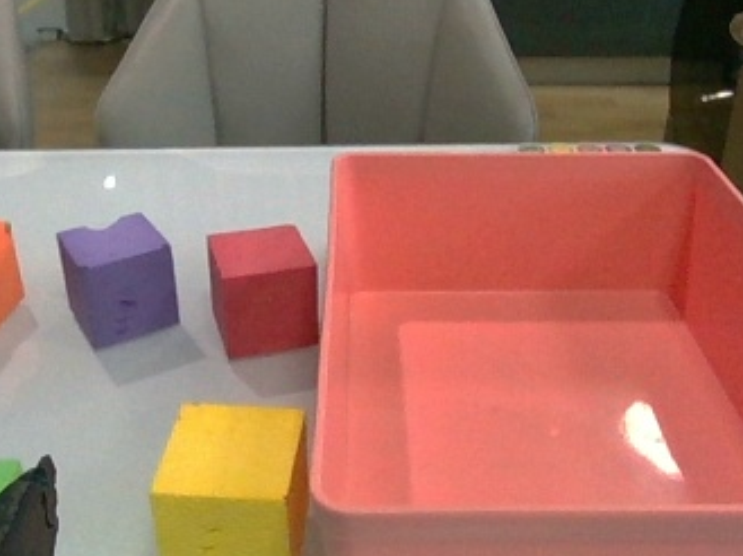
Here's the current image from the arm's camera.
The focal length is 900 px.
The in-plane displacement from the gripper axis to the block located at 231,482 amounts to 4.7 cm to the left and 20.0 cm down.
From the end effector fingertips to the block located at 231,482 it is 29.6 cm.
